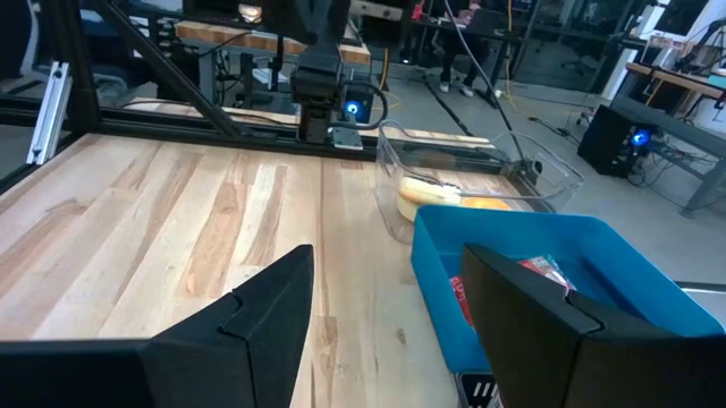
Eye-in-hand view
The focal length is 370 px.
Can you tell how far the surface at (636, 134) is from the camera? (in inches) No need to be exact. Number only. 114
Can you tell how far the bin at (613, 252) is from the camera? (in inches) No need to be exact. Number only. 18
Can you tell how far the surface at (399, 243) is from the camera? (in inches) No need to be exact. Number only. 19
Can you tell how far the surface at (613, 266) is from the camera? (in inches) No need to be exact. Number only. 17
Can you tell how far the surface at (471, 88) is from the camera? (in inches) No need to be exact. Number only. 179
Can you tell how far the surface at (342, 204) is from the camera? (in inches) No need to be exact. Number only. 21
